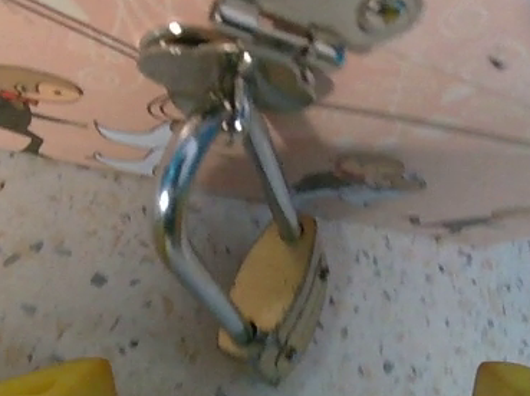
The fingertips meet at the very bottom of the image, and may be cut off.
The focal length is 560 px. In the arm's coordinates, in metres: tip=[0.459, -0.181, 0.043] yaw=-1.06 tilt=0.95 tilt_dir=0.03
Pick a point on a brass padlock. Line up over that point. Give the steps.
Brass padlock: pixel (270, 310)
Spot straight below the gripper: (216, 389)
Error right in the picture ~ -0.002 m
Error up in the picture ~ 0.014 m
Picture right, in the arm's axes = (cos(yaw), sin(yaw)) = (cos(-1.06), sin(-1.06)) = (0.489, -0.872)
Picture up, in the arm's axes = (-sin(yaw), cos(yaw)) = (0.872, 0.489)
Move = error right * picture right + error up * picture up = -0.002 * (0.489, -0.872) + 0.014 * (0.872, 0.489) = (0.011, 0.009) m
Target = tip + move = (0.459, -0.181) + (0.011, 0.009) = (0.470, -0.172) m
Length of the move = sqrt(0.011**2 + 0.009**2) = 0.014 m
Lined up to begin with (within 0.02 m)? 0.014 < 0.02, so yes
